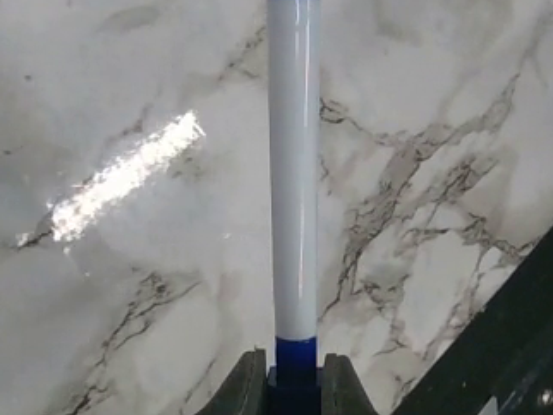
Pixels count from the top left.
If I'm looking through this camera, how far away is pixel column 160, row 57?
20.6 centimeters
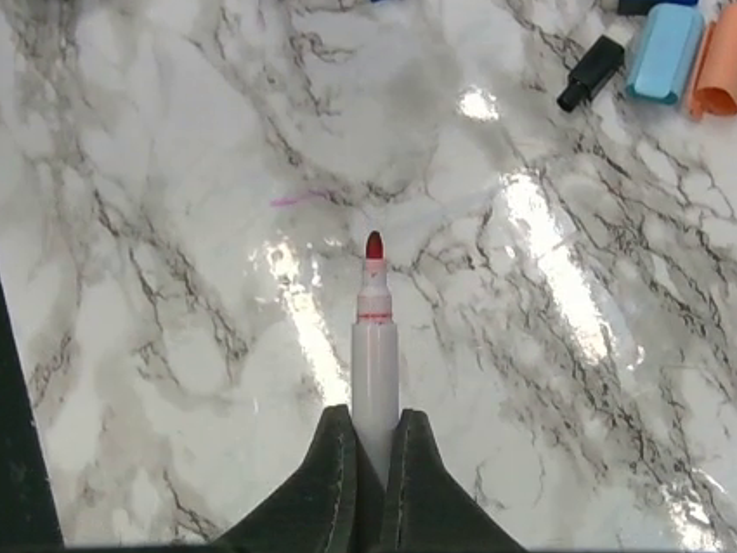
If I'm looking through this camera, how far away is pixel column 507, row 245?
29.5 centimeters
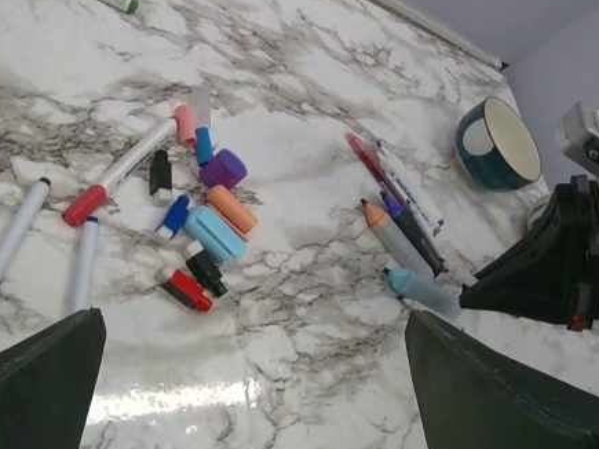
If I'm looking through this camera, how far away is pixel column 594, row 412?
7.9 centimeters
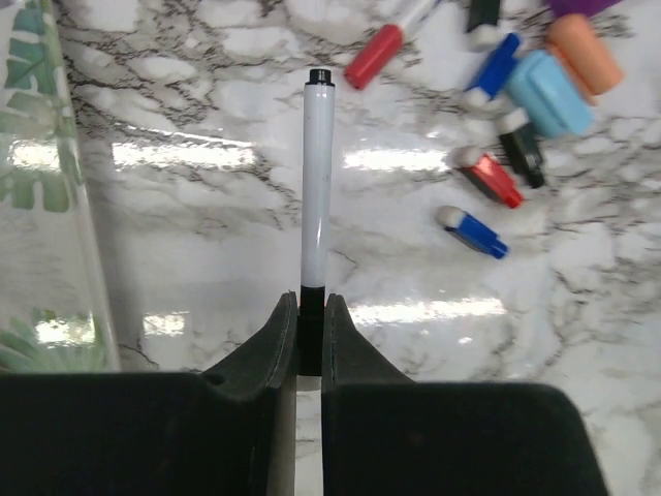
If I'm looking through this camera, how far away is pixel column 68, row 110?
14.9 centimeters
